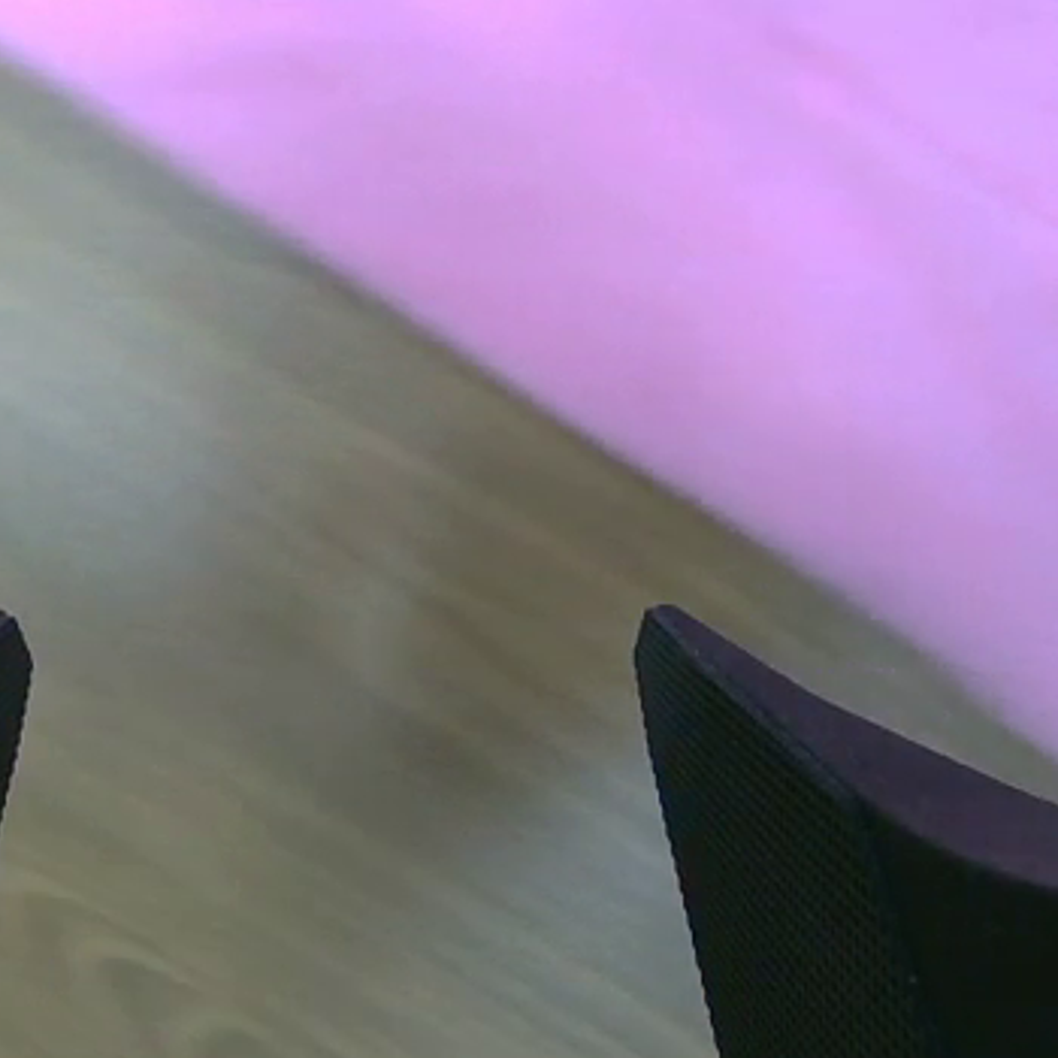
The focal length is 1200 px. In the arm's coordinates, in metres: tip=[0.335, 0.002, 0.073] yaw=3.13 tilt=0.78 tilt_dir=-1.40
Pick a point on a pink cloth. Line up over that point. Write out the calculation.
Pink cloth: at (835, 113)
Going straight down, the gripper lands at: (397, 562)
Gap right in the image: about 0.068 m
Gap up in the image: about 0.070 m
Image right, in the arm's axes = (cos(yaw), sin(yaw)) = (cos(3.13), sin(3.13)) = (-1.000, 0.012)
Image up, in the arm's axes = (-sin(yaw), cos(yaw)) = (-0.012, -1.000)
Move = gap right * image right + gap up * image up = 0.068 * (-1.000, 0.012) + 0.070 * (-0.012, -1.000) = (-0.069, -0.069) m
Target = tip + move = (0.335, 0.002) + (-0.069, -0.069) = (0.266, -0.067) m
Distance to move = sqrt((-0.069)^2 + (-0.069)^2) = 0.098 m
Lined up to begin with (within 0.02 m)? 0.098 >= 0.02, so no
